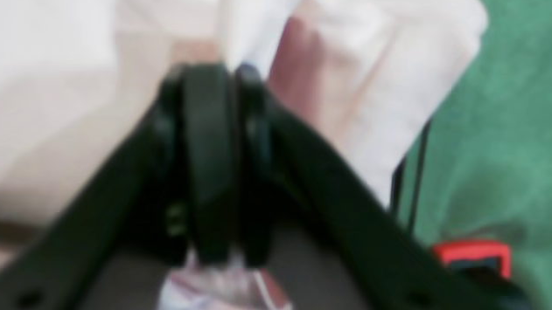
Input: Work out whether the spot at [302, 186] or the spot at [499, 78] is the more distant one.
Output: spot at [499, 78]
Input: At what distance from the camera does the spot at [323, 294] appear? Report lengths in centimeters. Roughly is fine. Just the number.
Output: 8
Input: Give me the range from the camera to the spot at [69, 271]. Report lengths in centimeters. Roughly is fine. Just the number.
Output: 6
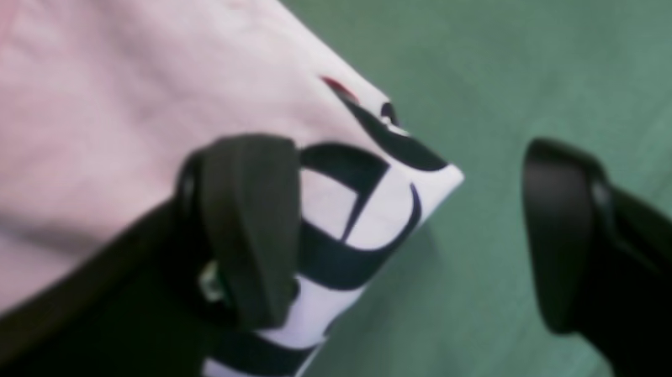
Input: Work out whether the spot at [480, 52] or the spot at [240, 220] is the more distant one.
Output: spot at [480, 52]
Input: At what distance from the camera does the spot at [447, 240] appear? Report lengths in centimeters. Roughly is fine. Just the number.
Output: 20
Input: Give me the range from the camera to the spot at [166, 348]. Report lengths in centimeters. Roughly is fine. Just the number.
Output: 8
